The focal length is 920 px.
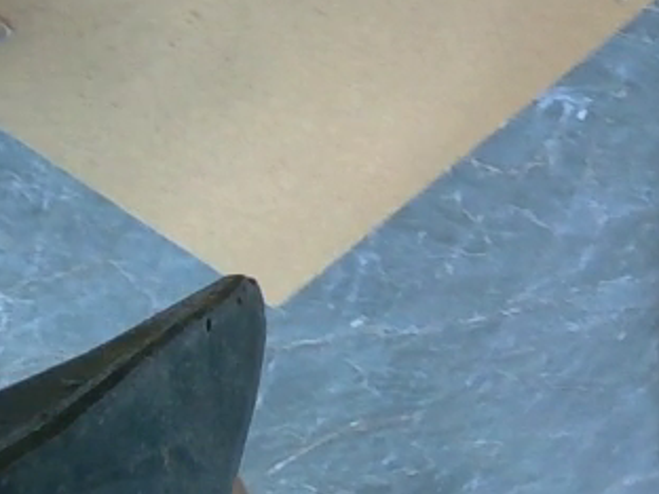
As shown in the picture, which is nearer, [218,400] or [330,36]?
[218,400]

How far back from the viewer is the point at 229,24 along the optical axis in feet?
0.583

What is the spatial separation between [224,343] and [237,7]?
0.070m

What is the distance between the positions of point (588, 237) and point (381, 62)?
0.140 meters

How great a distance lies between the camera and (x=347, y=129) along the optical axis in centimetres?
21.3

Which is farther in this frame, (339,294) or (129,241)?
(339,294)

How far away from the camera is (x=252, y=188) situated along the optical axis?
8.36 inches

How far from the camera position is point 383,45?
19.9 cm

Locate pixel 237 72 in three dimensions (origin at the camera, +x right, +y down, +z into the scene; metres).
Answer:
(-0.017, -0.035, 0.187)

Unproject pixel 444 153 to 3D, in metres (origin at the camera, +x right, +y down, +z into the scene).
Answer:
(0.030, -0.024, 0.237)

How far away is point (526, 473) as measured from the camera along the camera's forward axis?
1.478 ft

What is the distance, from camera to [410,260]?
26.6 centimetres

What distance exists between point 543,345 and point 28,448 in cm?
28.8

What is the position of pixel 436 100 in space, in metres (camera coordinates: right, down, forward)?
(0.026, -0.036, 0.221)

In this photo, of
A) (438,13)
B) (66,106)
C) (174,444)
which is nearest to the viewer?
(174,444)

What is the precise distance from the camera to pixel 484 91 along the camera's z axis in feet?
0.747

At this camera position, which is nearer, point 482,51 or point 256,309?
point 256,309

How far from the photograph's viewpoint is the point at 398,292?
275 millimetres

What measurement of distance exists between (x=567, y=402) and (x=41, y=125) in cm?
30.0

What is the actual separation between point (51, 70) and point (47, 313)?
0.063m

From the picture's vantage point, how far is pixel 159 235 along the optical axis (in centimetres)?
21.1

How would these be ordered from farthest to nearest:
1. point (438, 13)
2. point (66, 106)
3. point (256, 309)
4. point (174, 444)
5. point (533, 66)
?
point (533, 66)
point (438, 13)
point (66, 106)
point (256, 309)
point (174, 444)

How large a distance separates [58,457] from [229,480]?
0.164ft
